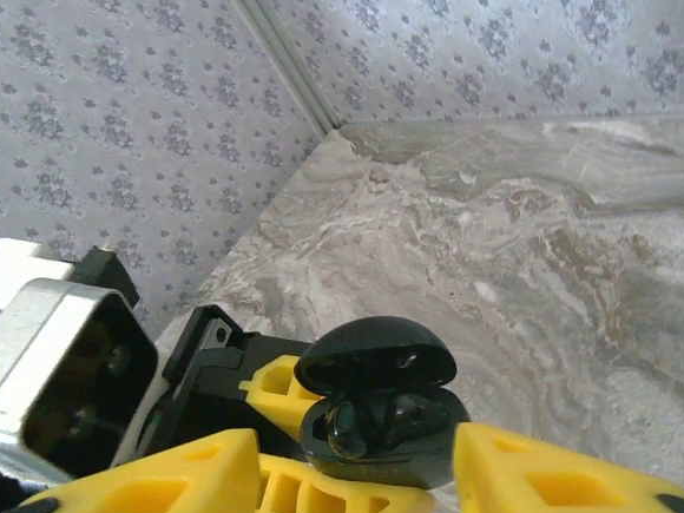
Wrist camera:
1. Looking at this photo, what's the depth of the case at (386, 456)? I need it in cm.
12.1 cm.
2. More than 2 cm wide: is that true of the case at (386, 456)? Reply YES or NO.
YES.
